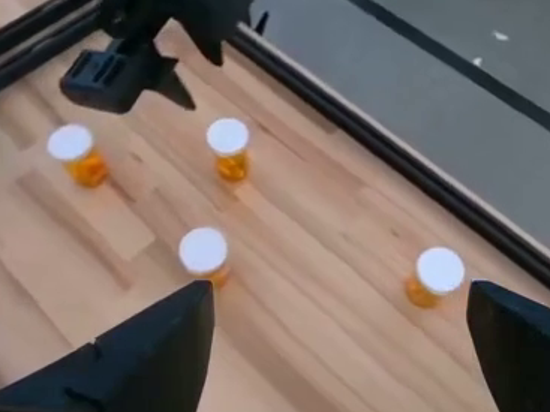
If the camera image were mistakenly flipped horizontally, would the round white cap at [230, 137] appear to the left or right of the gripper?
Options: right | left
right

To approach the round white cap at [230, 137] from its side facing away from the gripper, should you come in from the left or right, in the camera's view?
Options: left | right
left

